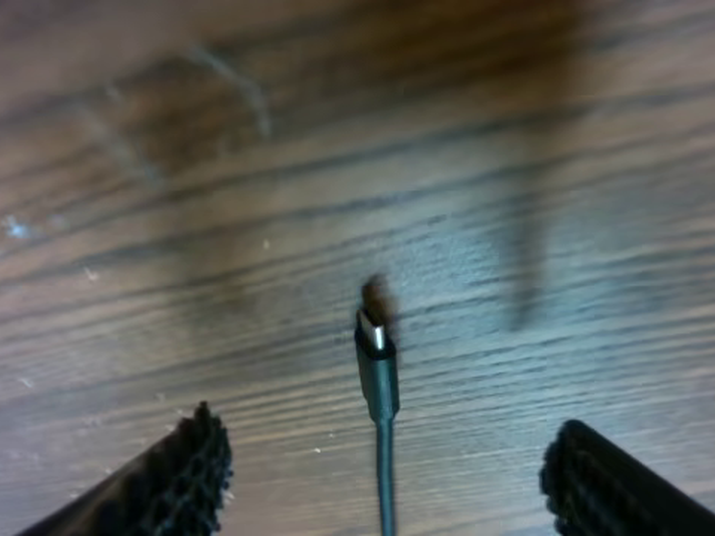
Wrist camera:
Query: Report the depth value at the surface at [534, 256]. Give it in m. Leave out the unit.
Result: 0.095
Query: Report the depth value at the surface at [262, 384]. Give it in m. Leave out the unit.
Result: 0.126
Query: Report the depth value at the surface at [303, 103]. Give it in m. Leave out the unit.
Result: 0.082
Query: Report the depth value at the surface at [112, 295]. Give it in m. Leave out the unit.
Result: 0.113
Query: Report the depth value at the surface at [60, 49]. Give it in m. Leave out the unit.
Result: 0.081
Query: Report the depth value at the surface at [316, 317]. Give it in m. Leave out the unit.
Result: 0.111
